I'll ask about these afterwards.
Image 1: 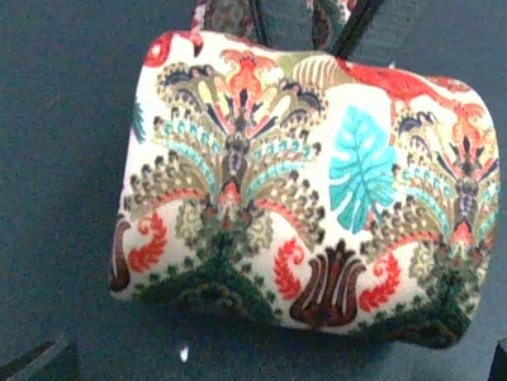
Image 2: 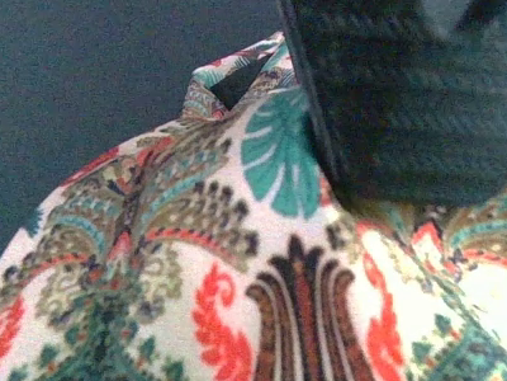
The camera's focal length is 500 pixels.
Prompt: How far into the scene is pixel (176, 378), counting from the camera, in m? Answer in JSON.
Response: {"value_m": 0.047}

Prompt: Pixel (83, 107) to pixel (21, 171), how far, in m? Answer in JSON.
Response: {"value_m": 0.025}

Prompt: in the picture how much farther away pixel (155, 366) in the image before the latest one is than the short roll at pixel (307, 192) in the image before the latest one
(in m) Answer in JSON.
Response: {"value_m": 0.023}

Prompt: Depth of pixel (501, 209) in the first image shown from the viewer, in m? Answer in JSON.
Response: {"value_m": 0.128}

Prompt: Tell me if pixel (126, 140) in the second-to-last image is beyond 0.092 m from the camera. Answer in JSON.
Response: {"value": true}

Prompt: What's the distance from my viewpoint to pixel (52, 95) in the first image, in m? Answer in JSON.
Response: {"value_m": 0.148}

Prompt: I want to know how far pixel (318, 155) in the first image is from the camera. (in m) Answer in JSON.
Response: {"value_m": 0.081}

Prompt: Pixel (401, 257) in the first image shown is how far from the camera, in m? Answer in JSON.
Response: {"value_m": 0.081}

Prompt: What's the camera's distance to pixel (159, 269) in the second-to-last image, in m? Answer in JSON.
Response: {"value_m": 0.082}

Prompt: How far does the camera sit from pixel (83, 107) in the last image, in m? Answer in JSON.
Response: {"value_m": 0.144}

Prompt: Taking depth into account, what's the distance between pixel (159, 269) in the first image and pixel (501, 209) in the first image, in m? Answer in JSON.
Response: {"value_m": 0.093}

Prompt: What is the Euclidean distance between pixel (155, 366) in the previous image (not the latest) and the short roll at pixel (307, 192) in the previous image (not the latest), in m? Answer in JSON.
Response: {"value_m": 0.052}

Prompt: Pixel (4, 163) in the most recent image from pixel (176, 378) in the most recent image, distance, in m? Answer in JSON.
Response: {"value_m": 0.111}

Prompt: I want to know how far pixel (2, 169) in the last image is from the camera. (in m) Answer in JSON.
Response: {"value_m": 0.136}

